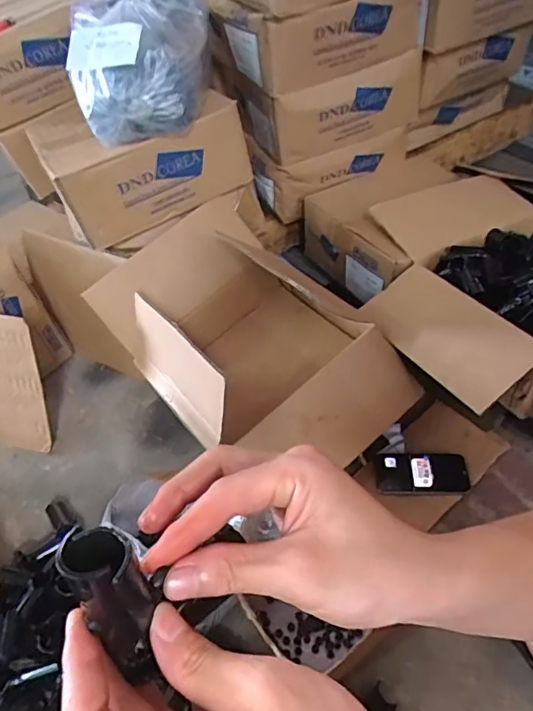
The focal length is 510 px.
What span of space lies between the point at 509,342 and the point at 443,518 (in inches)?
11.13

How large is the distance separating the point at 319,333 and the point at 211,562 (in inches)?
28.39

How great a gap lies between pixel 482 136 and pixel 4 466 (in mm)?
1280

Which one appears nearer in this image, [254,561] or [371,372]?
[254,561]

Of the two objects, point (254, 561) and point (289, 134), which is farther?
point (289, 134)

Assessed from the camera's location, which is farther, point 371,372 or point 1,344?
point 1,344

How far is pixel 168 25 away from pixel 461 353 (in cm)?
65.5

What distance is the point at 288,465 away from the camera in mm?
247

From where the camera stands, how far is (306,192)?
1055 millimetres

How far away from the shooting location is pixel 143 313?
833mm

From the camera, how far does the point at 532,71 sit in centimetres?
166.1

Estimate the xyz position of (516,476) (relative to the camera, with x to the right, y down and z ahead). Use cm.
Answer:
(40.4, 19.5, 80.5)

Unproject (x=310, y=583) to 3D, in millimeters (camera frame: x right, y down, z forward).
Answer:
(20, 100, 224)

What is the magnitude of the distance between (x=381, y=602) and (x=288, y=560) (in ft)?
0.151

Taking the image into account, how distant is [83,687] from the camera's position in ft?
0.646

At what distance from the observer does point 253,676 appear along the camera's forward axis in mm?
197

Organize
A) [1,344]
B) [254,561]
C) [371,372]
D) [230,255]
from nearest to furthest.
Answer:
[254,561] → [371,372] → [1,344] → [230,255]

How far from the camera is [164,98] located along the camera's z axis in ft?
2.599

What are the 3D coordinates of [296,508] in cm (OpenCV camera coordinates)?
(1.4, 7.3, 24.1)

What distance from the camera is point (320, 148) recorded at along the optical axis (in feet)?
3.285

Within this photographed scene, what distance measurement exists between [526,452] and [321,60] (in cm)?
76.9

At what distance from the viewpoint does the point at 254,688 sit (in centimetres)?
19.3

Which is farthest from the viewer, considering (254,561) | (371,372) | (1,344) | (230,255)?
(230,255)
